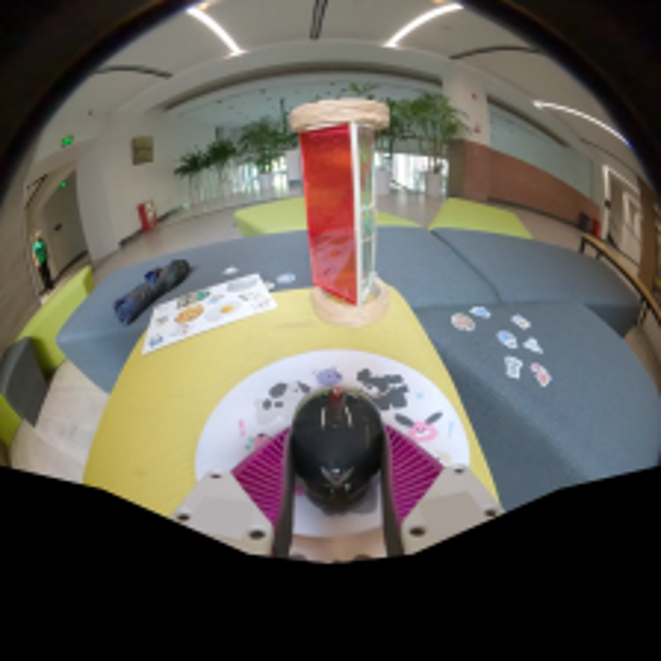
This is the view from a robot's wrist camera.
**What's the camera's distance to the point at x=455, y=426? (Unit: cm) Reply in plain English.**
The point at x=455, y=426 has a depth from the camera of 18.9 centimetres.

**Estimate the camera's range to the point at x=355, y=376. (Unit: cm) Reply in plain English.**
The z-distance from the camera to the point at x=355, y=376 is 24.4 centimetres.

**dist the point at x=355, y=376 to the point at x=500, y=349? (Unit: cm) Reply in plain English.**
The point at x=355, y=376 and the point at x=500, y=349 are 23.6 centimetres apart.

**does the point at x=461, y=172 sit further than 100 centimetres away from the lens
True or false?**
True.

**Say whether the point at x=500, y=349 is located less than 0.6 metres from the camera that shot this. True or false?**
True.

